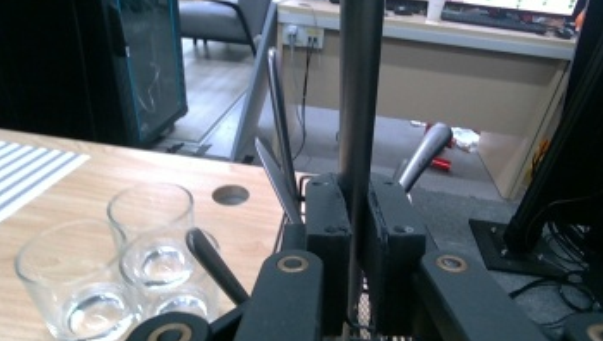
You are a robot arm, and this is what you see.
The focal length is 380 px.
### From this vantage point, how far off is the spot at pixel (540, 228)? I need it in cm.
133.0 cm

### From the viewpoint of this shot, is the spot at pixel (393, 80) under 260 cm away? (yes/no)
yes

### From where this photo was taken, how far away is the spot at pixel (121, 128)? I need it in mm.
1633 mm

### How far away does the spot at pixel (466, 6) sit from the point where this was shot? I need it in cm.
175.9 cm

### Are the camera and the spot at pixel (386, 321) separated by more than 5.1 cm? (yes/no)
yes

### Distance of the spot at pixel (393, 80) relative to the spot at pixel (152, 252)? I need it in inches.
57.6 in

